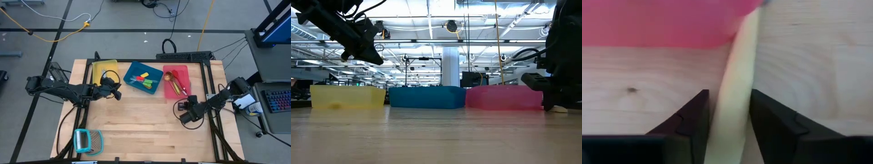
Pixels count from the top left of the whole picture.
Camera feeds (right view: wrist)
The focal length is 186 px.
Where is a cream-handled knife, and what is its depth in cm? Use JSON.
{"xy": [736, 101], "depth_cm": 9.1}
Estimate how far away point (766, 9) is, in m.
0.116
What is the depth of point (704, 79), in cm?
10.0
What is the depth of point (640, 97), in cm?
9.9
